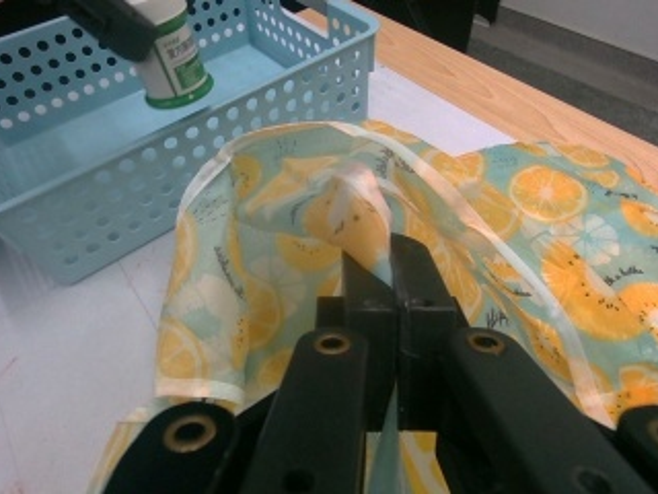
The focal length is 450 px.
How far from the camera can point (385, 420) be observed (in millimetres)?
83

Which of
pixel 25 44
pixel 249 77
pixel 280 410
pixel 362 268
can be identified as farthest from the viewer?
pixel 249 77

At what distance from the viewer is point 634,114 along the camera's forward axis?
1331mm

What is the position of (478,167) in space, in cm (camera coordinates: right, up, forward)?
(11.2, 5.9, 33.1)

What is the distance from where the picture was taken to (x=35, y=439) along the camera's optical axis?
0.246 meters

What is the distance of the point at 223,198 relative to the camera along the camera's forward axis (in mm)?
156

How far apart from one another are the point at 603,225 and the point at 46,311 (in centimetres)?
37.0

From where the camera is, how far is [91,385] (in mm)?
262

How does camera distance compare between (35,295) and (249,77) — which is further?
(249,77)

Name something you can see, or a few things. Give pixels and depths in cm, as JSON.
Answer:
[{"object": "orange-slice-print fabric bag", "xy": [564, 248], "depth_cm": 27.7}]

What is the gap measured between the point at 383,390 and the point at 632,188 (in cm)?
32.7

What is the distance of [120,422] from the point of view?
0.242 metres

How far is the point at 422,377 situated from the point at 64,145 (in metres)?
0.427

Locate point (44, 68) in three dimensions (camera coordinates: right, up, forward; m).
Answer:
(-0.245, 0.154, 0.389)

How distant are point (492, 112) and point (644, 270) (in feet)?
0.685

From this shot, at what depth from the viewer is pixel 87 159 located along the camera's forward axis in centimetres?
38.9

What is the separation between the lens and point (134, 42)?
210 mm

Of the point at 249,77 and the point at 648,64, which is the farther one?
the point at 648,64
